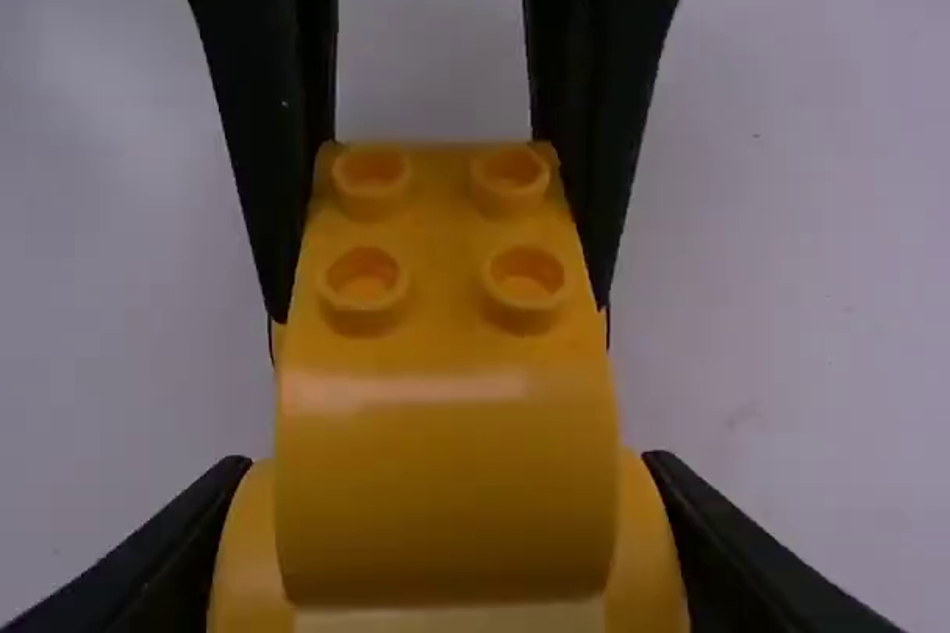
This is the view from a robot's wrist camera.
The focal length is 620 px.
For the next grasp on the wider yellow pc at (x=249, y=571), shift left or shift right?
Relative to the gripper, the wider yellow pc at (x=249, y=571) is on the left.

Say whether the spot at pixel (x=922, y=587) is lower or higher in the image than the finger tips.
In the image, the spot at pixel (x=922, y=587) appears lower than the finger tips.

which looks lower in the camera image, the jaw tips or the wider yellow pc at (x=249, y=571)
The wider yellow pc at (x=249, y=571) is lower in the camera image.

